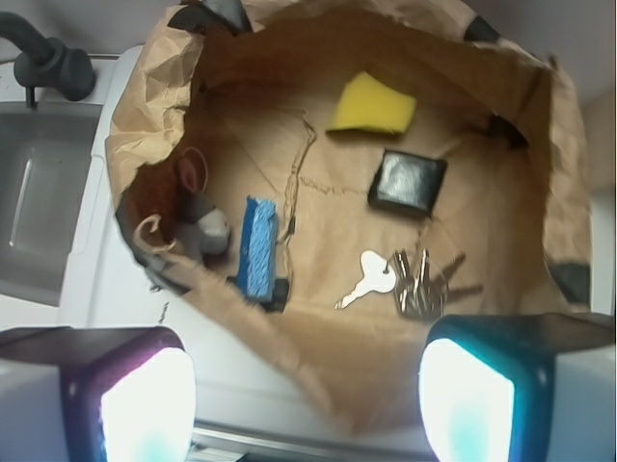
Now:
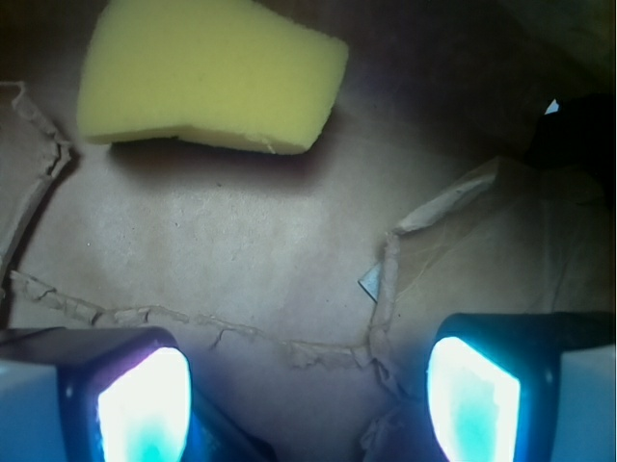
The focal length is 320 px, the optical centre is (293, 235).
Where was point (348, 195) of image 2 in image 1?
[414, 148]
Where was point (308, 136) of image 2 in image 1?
[403, 127]
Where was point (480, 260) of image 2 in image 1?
[465, 170]
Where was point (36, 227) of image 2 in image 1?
[303, 160]
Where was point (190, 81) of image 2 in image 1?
[368, 111]
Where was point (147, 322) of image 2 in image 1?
[344, 193]
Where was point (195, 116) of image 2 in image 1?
[369, 122]
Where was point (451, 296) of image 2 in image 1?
[453, 183]
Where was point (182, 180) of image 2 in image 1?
[353, 143]
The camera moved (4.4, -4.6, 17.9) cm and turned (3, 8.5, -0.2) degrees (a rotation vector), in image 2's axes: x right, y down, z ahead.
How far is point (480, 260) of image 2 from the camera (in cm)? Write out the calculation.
Same point in image 1: (465, 170)
Lens distortion: small
Corrected for the turn = (465, 170) rotated by (-3, -8.5, 0.2) degrees = (407, 191)
Parallax in x = 407 - 480 = -73 px
Pixels from centre = 407 - 293 = 114 px
Depth = (focal length × move right - pixels from centre × move ahead) / parallax = (320 × 4.4 - 114 × 17.9) / (-73) = (1408 - 2040.6) / (-73) = -632.6 / (-73) = 8.7 cm
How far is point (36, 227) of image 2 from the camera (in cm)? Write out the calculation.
Same point in image 1: (303, 160)
Lens distortion: too large to triangulate
Estimated depth ≈ 8.7 cm
